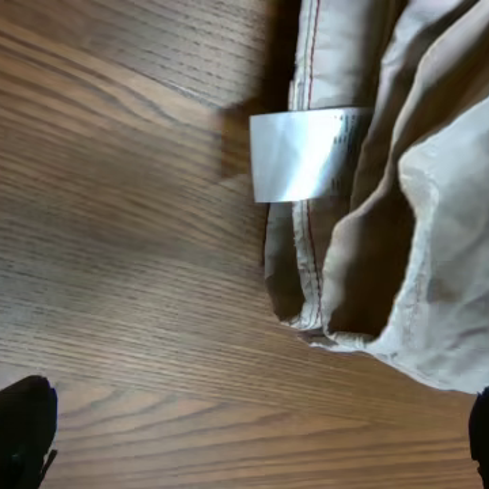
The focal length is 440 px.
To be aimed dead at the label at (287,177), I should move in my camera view up.
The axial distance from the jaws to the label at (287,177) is 121 millimeters.
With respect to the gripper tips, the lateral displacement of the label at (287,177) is 10 millimeters right.
